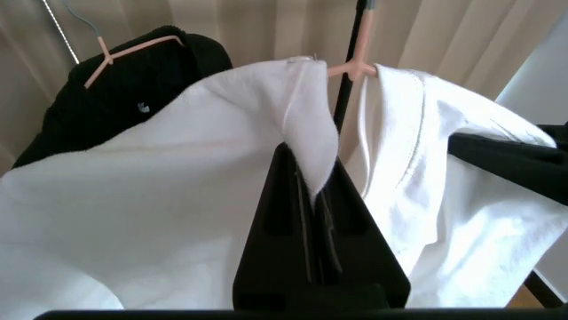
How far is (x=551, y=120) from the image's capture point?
3.755 feet
